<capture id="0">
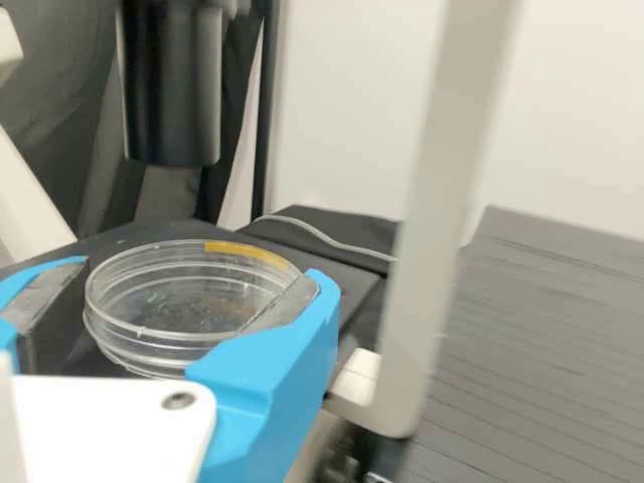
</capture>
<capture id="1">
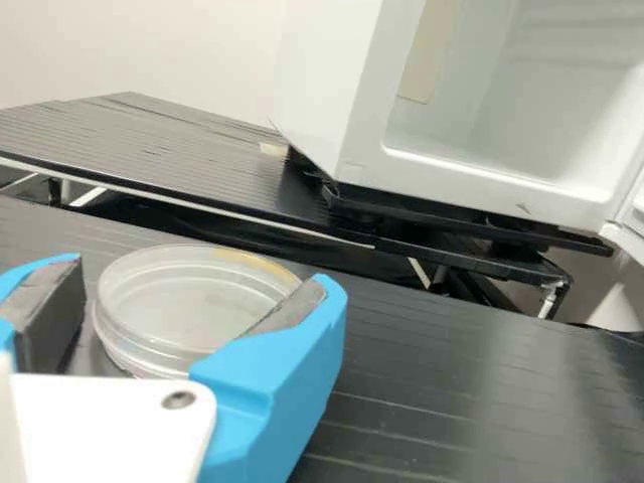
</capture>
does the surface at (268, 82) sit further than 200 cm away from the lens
No.

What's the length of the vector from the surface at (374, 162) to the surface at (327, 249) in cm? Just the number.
9.1

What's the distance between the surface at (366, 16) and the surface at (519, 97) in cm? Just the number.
32.5

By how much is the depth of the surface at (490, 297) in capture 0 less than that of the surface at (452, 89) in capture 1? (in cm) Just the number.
27.9

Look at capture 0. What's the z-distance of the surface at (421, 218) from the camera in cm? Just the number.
16.7

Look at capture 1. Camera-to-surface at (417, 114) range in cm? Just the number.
64.8

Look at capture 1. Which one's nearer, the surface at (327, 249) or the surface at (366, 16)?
surface at (366, 16)

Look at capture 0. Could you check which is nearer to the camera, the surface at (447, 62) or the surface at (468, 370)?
surface at (447, 62)

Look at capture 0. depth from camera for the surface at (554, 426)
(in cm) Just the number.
23.2

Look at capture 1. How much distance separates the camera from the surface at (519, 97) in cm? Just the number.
58.5

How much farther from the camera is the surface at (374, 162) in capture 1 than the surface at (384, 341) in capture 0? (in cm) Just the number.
17.7

